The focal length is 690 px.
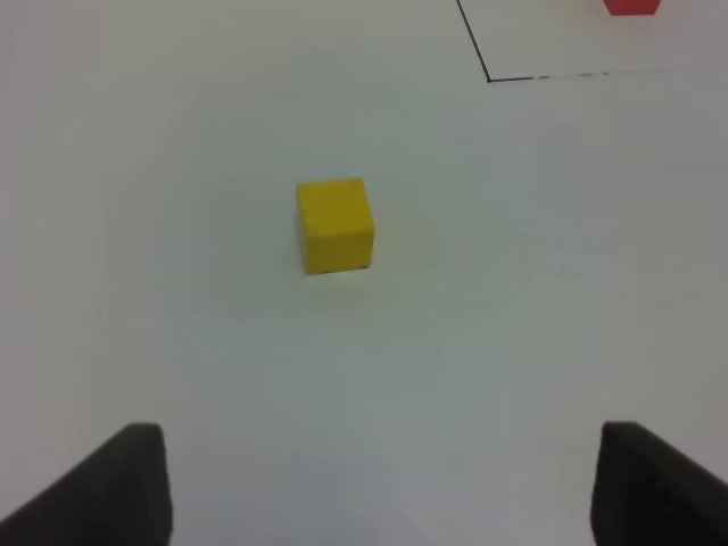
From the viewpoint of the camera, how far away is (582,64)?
0.53 metres

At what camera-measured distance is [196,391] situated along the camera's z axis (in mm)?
371

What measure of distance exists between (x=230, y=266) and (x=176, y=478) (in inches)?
5.00

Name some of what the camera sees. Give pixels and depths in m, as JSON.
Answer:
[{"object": "yellow block", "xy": [336, 223], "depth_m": 0.385}]

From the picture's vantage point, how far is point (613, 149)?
0.48 meters

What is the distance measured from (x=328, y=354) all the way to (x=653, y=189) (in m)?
0.25

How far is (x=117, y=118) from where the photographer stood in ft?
1.56

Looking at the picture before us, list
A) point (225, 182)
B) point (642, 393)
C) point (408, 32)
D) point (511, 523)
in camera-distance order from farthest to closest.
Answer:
1. point (408, 32)
2. point (225, 182)
3. point (642, 393)
4. point (511, 523)

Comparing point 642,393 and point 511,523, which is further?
point 642,393

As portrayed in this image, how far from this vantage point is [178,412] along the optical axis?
14.32 inches

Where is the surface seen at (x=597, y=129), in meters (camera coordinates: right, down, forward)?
(0.165, -0.099, 0.491)

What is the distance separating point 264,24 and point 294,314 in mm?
257

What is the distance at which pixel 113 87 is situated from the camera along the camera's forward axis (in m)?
0.49

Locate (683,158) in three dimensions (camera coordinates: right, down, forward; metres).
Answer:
(0.219, -0.076, 0.478)

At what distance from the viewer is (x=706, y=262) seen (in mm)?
432

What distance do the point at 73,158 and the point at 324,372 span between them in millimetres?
224

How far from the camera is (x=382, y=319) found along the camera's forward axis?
1.313ft

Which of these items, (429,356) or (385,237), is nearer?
(429,356)
